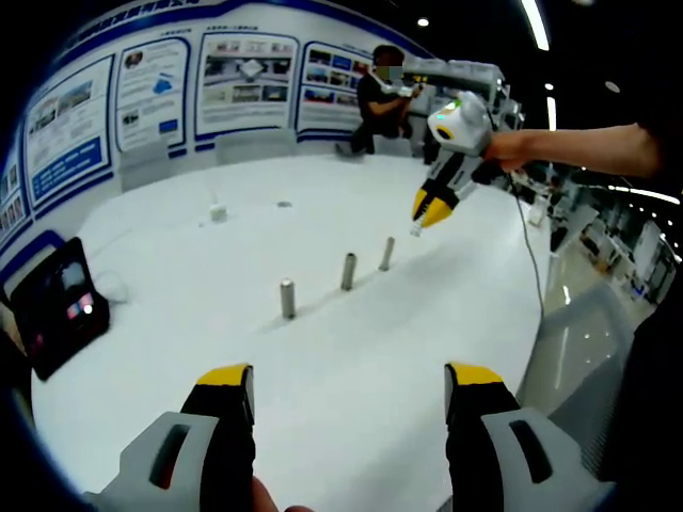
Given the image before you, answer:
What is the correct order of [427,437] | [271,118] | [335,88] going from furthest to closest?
1. [335,88]
2. [271,118]
3. [427,437]

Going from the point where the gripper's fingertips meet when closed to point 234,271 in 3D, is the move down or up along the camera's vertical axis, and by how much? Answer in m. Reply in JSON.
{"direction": "up", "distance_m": 0.043}

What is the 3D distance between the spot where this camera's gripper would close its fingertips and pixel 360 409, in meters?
0.11

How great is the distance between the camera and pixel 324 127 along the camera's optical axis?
2183 millimetres

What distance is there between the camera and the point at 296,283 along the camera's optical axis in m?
0.32

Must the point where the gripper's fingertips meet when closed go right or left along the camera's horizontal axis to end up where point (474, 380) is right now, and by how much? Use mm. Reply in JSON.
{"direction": "right", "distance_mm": 55}

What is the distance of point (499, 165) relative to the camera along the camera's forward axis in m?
0.26

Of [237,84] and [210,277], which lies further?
[237,84]

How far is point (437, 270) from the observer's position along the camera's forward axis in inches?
15.37

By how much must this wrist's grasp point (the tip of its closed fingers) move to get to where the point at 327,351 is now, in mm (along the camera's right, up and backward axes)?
(-23, -41, -121)

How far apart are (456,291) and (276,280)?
0.945 ft

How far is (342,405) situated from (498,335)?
0.25 metres

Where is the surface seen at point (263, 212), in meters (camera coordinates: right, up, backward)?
(-0.188, 0.112, -0.489)

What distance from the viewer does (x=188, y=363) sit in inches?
7.37

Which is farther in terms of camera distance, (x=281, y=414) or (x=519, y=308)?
(x=519, y=308)

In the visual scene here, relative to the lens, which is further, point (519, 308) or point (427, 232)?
point (427, 232)

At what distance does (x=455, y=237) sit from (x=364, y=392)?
0.45m

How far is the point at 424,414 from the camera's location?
7.12 inches

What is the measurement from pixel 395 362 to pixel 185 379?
235 millimetres

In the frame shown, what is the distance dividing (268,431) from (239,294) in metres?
0.19

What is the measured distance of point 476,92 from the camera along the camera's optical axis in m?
1.77

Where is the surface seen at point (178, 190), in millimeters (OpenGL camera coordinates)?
(-564, 241, -589)

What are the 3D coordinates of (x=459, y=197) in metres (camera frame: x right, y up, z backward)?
(0.154, 0.085, -0.269)

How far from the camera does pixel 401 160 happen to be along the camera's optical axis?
1.40 metres

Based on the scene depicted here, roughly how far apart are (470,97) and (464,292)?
0.30 m

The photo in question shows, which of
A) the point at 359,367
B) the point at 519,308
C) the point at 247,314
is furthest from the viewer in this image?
the point at 519,308

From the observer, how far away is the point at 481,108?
19.1 centimetres
